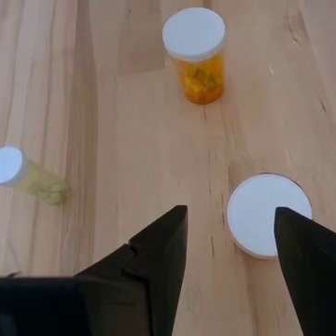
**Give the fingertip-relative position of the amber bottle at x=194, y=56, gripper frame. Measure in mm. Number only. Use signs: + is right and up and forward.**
[-21, +59, +126]

